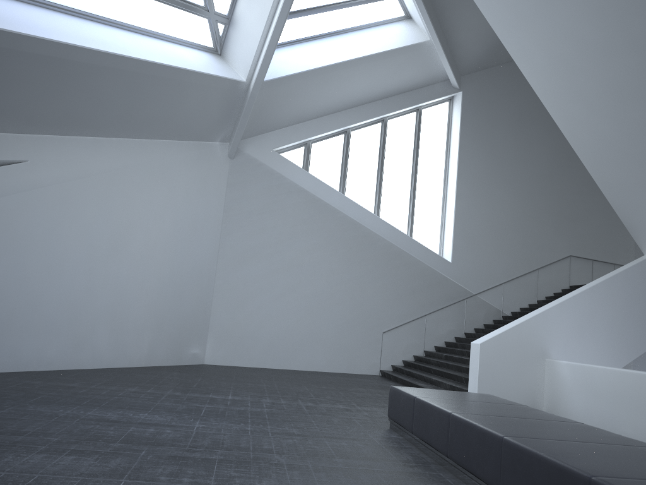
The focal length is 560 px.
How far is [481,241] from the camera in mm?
18675

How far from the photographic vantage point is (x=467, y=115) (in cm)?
1896

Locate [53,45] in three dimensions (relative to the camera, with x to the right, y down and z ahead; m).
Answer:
(-4.31, -3.15, 8.95)

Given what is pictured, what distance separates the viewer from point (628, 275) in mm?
12789

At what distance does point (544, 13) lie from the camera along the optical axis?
9562 mm

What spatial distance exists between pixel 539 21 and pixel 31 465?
992cm

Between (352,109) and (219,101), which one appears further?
(352,109)

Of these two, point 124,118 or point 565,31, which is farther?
point 124,118

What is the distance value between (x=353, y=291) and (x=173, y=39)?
8420 mm

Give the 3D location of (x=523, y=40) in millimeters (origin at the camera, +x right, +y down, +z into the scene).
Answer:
(3828, -3852, 10657)

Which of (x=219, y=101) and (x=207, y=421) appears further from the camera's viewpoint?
(x=219, y=101)

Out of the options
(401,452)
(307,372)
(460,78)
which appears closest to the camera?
(401,452)

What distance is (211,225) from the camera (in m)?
14.7

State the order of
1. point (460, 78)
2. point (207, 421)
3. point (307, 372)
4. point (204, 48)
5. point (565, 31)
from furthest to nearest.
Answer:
point (460, 78) → point (307, 372) → point (204, 48) → point (565, 31) → point (207, 421)

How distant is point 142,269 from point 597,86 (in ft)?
32.2

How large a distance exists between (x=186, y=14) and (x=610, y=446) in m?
11.3

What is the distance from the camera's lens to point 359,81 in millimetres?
16233

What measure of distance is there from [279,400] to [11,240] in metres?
5.29

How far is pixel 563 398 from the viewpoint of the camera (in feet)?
33.7

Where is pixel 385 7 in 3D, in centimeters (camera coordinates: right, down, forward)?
(178, -666, 1585)

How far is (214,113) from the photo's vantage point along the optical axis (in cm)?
1373

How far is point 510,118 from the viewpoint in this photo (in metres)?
19.7

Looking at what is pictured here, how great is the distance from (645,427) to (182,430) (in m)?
6.57
